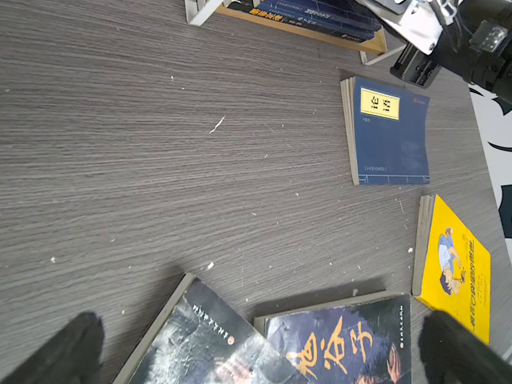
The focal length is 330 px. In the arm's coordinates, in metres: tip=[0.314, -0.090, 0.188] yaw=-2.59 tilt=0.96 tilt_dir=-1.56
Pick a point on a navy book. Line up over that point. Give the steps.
Navy book: pixel (385, 113)
Going straight down, the gripper lands at: (103, 293)
Error right in the image ≈ 0.342 m
Error up in the image ≈ 0.202 m
Image right, in the arm's axes = (cos(yaw), sin(yaw)) = (cos(-2.59), sin(-2.59)) = (-0.852, -0.524)
Image up, in the arm's axes = (-sin(yaw), cos(yaw)) = (0.524, -0.852)
Move = error right · image right + error up · image up = 0.342 · (-0.852, -0.524) + 0.202 · (0.524, -0.852) = (-0.186, -0.351) m
New position = tip + move = (0.314, -0.090) + (-0.186, -0.351) = (0.128, -0.441) m
Length of the move = √((-0.186)² + (-0.351)²) = 0.397 m
Lined up already (within 0.02 m)? 0.397 ≥ 0.02, so no
